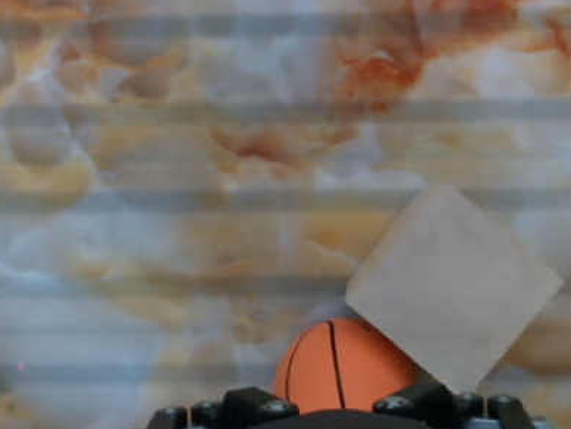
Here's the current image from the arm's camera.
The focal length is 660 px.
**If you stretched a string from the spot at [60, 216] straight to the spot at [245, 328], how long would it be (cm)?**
10.1 cm

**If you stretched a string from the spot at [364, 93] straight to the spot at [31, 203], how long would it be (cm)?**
16.4 cm

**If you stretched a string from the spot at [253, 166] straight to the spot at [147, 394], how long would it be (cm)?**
11.8 cm

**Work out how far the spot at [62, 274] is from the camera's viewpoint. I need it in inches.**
12.6 in

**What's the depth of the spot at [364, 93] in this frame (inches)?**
12.0 in

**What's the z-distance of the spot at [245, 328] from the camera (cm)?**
31.2 cm

